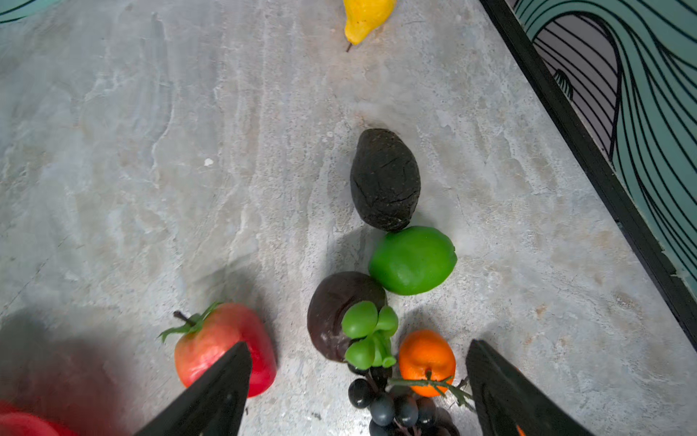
Question: Treated as a south-up map, would the green fruit near (x=415, y=259) lie to the north of the dark brown fruit near (x=386, y=180)?
Answer: yes

Question: Scanning this photo from bottom to top, which do you reach first, the dark brown fruit near (x=386, y=180) or the orange near (x=427, y=355)?
Answer: the orange

